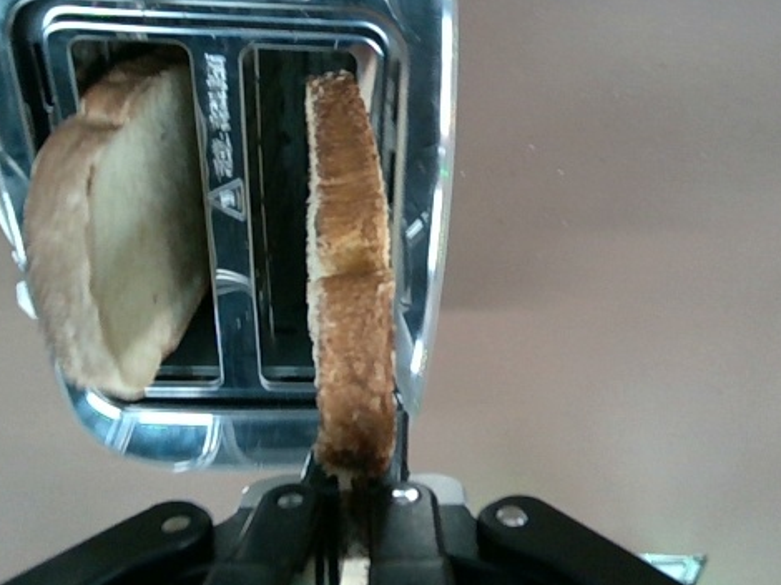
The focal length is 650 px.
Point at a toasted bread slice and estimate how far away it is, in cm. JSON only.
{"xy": [353, 299], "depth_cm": 12.8}
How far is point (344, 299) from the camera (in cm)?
12.8
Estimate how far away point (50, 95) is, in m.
0.202
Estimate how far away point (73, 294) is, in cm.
18.2
